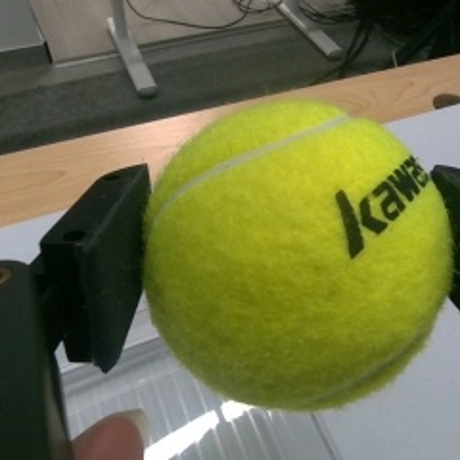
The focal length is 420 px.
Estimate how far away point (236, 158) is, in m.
0.083
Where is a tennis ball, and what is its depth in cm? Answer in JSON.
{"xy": [298, 232], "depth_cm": 7.6}
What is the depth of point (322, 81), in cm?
167.3
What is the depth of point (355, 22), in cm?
200.1
